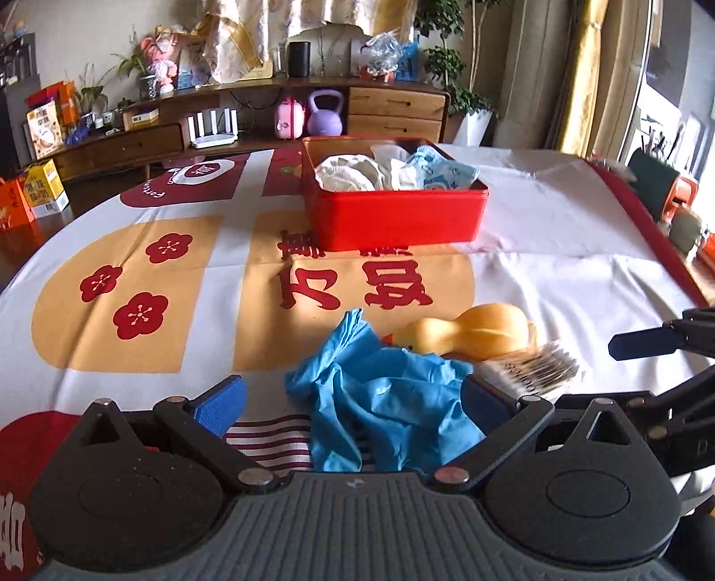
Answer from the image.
farther-by pixel (x=436, y=98) vs pixel (x=336, y=143): 104 centimeters.
deeper of pixel (x=563, y=113) and pixel (x=548, y=286): Pixel (x=563, y=113).
farther one between pixel (x=476, y=104) and pixel (x=319, y=208): Pixel (x=476, y=104).
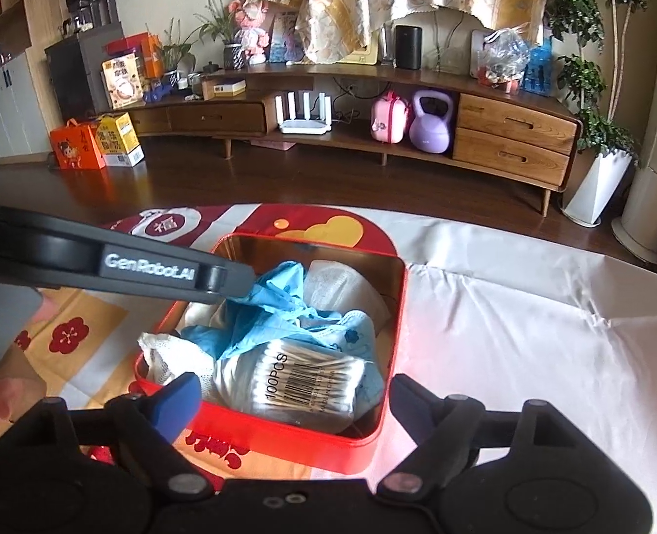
farther-by pixel (x=475, y=107) vs pixel (x=241, y=239): 89 centimeters.
deeper of pixel (x=233, y=38) and pixel (x=594, y=250): Pixel (x=233, y=38).
farther one between pixel (x=381, y=344) and pixel (x=316, y=95): Pixel (x=316, y=95).
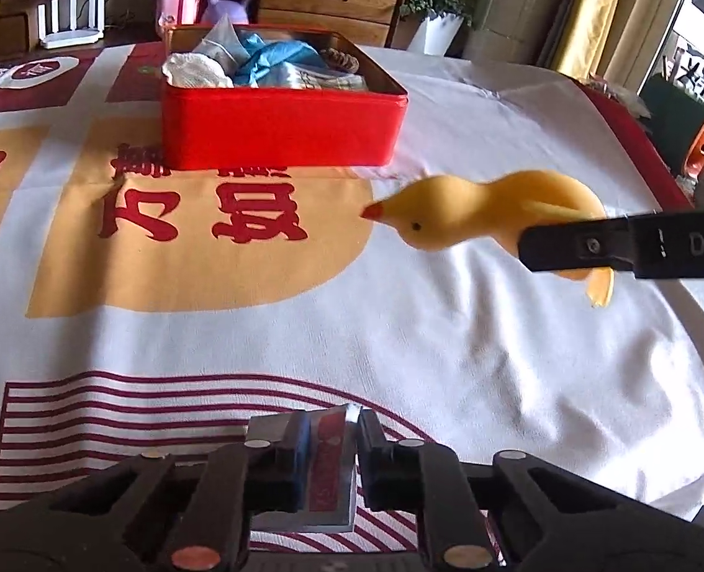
farther-by pixel (x=378, y=231) vs pixel (x=545, y=265): 15 centimeters.
deeper of pixel (x=103, y=226) and pixel (x=472, y=201): Pixel (x=103, y=226).
farther one between pixel (x=28, y=162) and pixel (x=427, y=189): Pixel (x=28, y=162).
